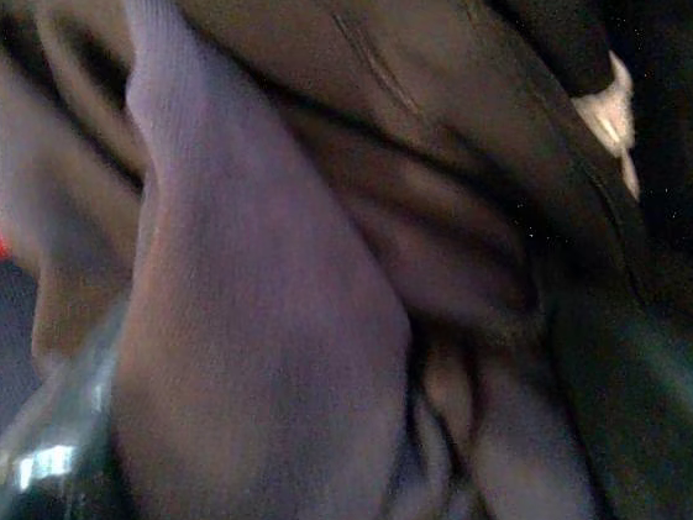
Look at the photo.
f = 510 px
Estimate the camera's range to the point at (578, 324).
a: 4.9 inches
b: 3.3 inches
b
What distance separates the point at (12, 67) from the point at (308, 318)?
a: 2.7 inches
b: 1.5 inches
a
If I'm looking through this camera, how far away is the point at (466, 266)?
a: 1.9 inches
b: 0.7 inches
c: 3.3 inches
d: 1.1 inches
c
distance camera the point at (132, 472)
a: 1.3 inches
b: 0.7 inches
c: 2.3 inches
c
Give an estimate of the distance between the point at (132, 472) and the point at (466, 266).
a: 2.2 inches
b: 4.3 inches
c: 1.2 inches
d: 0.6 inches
a
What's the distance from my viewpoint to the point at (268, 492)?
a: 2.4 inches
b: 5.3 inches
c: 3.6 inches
a
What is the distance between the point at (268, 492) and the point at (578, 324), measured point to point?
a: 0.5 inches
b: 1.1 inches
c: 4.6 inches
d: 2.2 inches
d
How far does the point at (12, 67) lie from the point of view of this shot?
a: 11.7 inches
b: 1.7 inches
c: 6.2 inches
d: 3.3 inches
d
